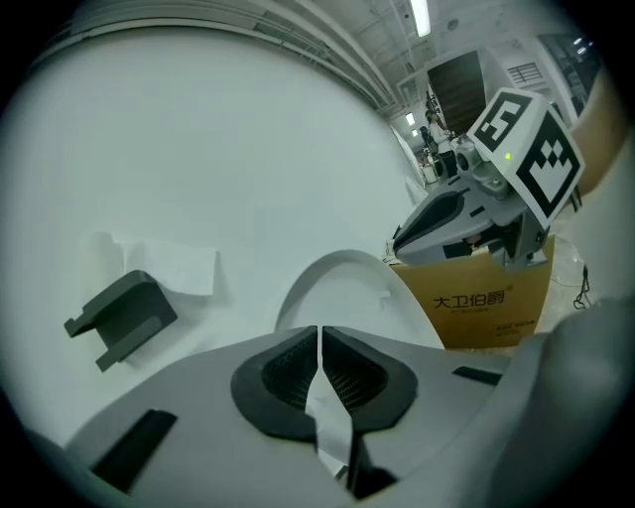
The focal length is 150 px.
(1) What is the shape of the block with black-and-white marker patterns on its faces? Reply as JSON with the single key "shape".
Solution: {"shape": "cube"}
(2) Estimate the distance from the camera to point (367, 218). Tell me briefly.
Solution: Point (367, 218) is at a depth of 739 mm.
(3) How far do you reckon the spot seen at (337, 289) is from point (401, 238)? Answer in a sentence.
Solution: In the real scene, the spot seen at (337, 289) and point (401, 238) are separated by 146 mm, point to point.
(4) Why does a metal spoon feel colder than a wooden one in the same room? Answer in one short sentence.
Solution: Metal conducts heat away from your hand faster than wood does.
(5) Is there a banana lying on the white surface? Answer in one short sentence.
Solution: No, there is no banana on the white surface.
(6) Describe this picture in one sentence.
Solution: A gripper holds a thin pale strip over a white surface with a white dish, a dark grey bracket and some white paper, while another gripper carrying a patterned marker block is over a brown cardboard box on the right.
